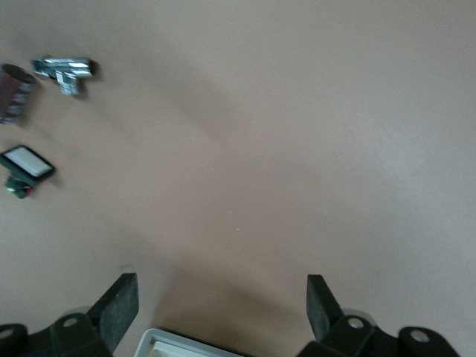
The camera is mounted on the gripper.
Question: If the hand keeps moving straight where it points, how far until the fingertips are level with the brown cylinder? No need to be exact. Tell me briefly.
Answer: It's 150 millimeters.

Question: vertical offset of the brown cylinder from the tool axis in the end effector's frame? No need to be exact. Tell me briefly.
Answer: Just 153 millimeters up.

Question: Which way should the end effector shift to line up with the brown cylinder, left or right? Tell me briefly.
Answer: Left, judging by the image.

